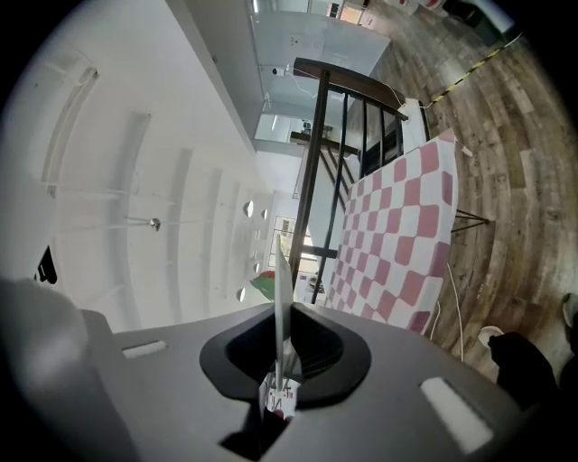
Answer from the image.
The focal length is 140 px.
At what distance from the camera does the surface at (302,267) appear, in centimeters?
634.4 centimeters
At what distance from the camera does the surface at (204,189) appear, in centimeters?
346.0 centimeters
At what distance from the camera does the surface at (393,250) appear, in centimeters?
38.1 centimeters
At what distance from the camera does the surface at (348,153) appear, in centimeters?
221.3 centimeters
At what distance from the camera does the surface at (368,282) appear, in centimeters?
47.4 centimeters
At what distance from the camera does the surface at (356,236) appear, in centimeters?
63.5 centimeters
